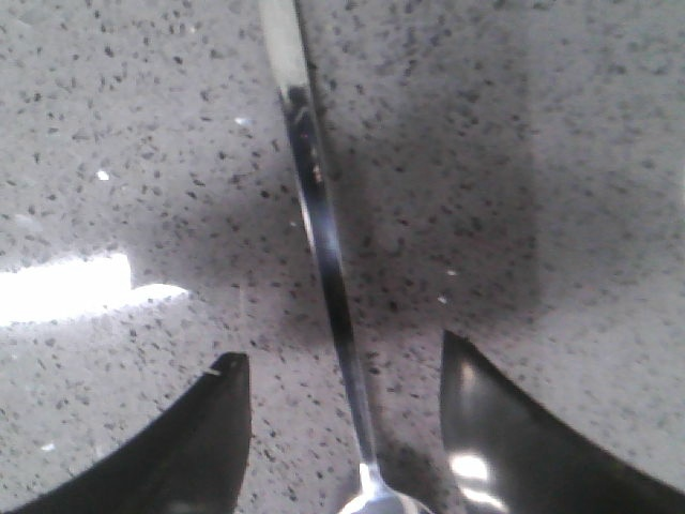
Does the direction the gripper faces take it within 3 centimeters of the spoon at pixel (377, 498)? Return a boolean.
false
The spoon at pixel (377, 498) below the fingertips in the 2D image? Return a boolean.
true
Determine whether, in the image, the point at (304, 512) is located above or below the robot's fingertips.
below
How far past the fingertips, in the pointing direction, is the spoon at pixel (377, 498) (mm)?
around 30 millimeters
